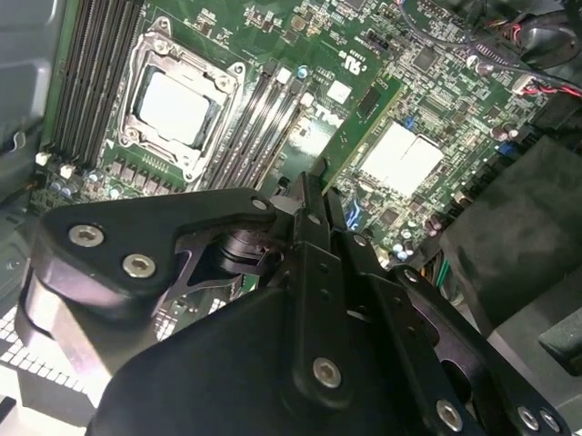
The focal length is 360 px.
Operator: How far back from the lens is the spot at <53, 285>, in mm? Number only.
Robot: 67
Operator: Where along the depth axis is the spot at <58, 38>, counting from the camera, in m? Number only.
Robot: 0.246
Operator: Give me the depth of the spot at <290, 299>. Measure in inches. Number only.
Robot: 3.2
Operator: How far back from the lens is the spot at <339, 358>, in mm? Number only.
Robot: 68
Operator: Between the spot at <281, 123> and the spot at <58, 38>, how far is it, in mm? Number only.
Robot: 164
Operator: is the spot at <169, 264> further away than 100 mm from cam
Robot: No
